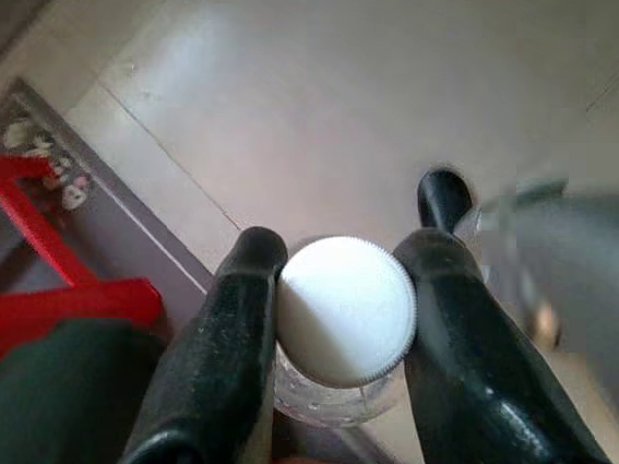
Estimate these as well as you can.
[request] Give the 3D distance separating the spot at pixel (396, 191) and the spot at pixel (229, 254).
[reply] 54.6 cm.
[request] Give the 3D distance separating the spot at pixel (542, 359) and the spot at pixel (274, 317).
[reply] 4.1 cm.
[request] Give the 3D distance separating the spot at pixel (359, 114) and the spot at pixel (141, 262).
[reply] 40.7 cm.
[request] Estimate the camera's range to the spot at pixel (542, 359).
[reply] 6.3 cm.
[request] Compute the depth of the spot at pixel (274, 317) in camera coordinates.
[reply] 7.4 cm.
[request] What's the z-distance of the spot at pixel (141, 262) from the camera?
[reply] 70.8 cm.
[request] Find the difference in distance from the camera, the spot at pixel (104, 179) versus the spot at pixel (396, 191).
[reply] 10.0 cm.
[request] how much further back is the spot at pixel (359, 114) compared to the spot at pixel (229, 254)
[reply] 53.1 cm.
